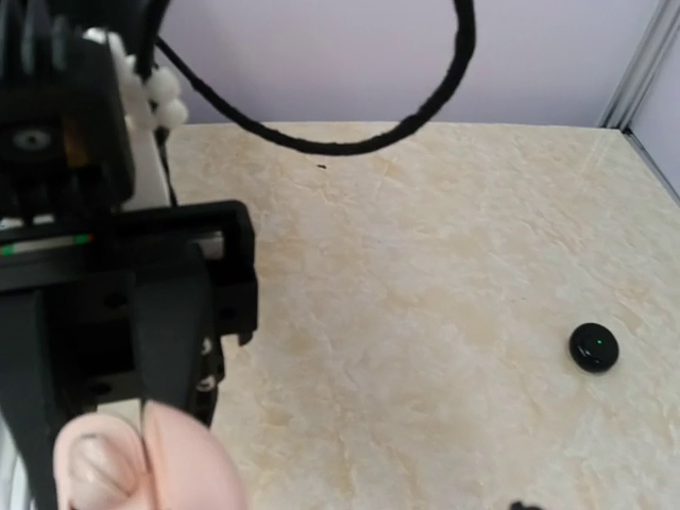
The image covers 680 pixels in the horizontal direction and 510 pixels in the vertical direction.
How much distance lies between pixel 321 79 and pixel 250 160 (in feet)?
0.537

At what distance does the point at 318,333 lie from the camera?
1.533 feet

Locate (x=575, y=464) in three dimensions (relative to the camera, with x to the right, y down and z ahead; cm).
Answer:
(19.9, 17.3, 40.9)

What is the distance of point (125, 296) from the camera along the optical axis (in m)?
0.148

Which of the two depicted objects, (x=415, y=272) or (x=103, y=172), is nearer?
(x=103, y=172)

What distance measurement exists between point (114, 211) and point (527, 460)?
38.0 cm

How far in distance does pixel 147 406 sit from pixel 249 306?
6.3 cm

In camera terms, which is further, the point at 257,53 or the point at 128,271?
the point at 257,53

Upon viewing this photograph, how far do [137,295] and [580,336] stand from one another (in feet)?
1.452

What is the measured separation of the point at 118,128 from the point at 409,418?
0.375 metres

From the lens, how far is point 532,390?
0.453m

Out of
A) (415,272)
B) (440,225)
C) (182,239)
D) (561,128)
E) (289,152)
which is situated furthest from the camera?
(561,128)

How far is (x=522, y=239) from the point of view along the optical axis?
1.890ft

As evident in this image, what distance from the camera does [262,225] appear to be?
0.544 meters

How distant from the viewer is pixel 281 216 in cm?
55.6

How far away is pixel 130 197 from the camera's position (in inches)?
4.69

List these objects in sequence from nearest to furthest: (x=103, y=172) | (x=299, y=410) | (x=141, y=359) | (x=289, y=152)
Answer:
(x=103, y=172), (x=141, y=359), (x=299, y=410), (x=289, y=152)

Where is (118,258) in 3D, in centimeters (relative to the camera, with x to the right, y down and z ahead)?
(-6.0, 0.1, 14.6)

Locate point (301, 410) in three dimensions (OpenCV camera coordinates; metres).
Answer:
(-0.026, 0.122, 0.418)

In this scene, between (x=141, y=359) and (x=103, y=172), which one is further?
(x=141, y=359)

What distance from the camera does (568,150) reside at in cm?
70.8

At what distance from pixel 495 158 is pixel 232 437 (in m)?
0.471

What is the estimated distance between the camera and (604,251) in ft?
1.909
